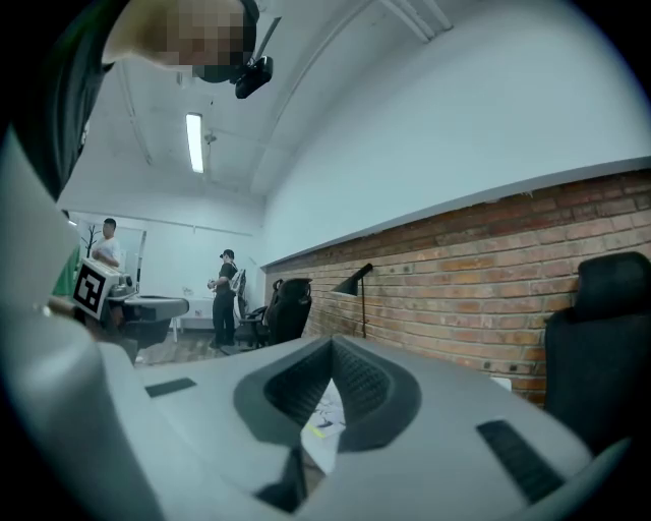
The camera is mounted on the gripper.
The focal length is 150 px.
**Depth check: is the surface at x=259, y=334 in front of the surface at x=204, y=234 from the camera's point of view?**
Yep.

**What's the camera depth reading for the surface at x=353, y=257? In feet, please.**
3.5 feet.

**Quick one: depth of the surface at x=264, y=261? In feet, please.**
9.0 feet.

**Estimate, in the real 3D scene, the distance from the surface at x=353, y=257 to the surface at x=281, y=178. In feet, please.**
7.8 feet.

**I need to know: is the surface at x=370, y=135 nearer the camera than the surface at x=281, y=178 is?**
Yep.

